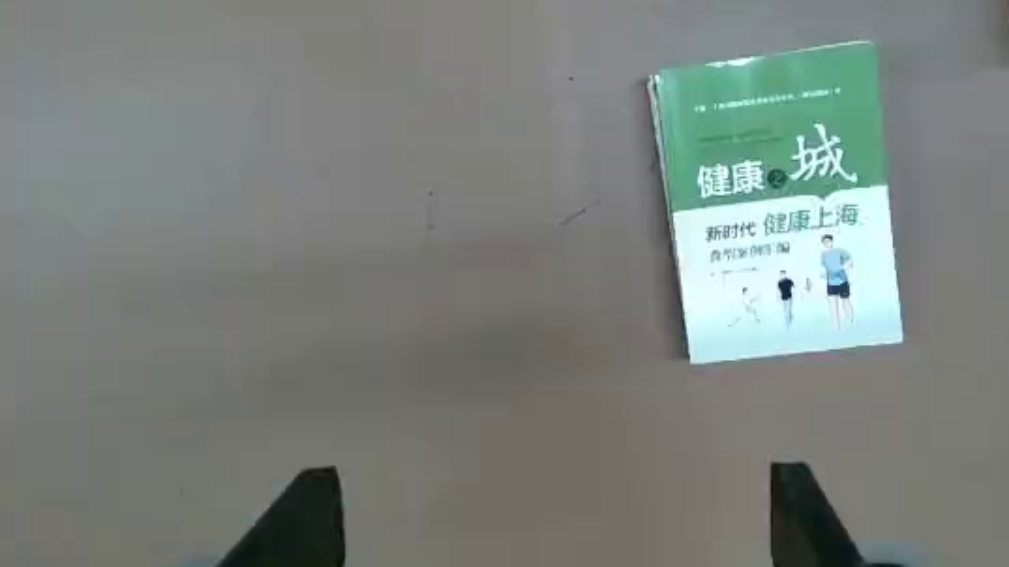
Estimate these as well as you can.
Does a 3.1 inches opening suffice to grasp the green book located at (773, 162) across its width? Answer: no
